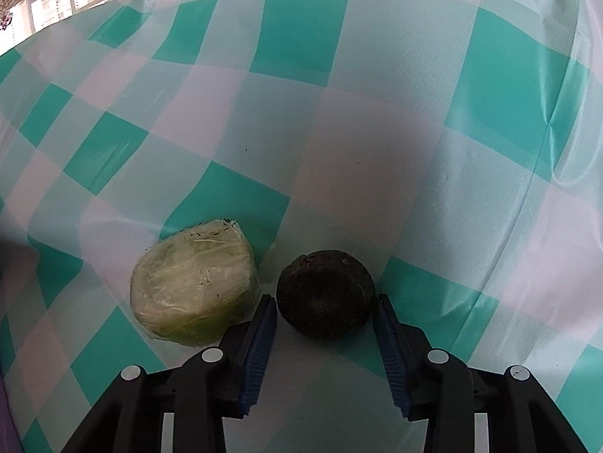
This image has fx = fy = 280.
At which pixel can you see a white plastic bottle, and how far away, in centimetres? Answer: I can't tell, because I don't see any white plastic bottle.
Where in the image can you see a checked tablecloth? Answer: (481, 123)
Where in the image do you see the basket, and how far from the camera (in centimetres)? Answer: I'd need a view that shows the basket, and this one doesn't.
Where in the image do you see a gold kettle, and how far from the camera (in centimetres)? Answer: This image doesn't seem to have a gold kettle in it.
